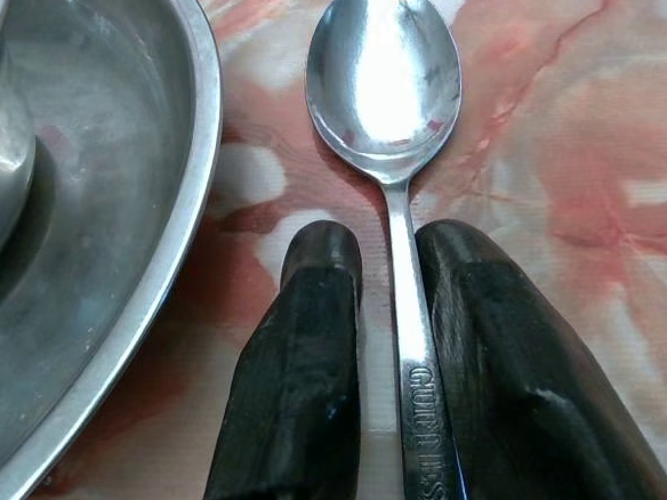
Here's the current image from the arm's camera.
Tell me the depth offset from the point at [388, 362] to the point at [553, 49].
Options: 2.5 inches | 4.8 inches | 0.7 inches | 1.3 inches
1.3 inches
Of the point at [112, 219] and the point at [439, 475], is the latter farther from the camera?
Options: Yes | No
No
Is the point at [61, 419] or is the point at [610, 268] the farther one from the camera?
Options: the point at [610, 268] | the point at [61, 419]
the point at [610, 268]
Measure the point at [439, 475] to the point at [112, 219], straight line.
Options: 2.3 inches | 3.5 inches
3.5 inches
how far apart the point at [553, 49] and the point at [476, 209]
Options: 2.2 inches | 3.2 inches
2.2 inches
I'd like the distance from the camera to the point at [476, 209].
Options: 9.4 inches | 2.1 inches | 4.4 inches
4.4 inches
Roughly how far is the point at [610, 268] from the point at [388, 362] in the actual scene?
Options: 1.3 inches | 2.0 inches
2.0 inches
